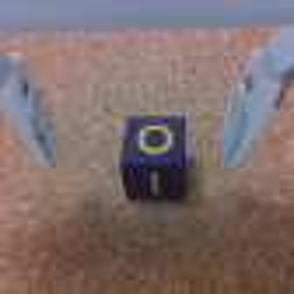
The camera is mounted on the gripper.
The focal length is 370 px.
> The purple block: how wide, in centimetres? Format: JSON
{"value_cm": 3.0}
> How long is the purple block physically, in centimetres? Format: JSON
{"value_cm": 4.4}
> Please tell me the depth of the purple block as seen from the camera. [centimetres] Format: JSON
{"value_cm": 18.5}
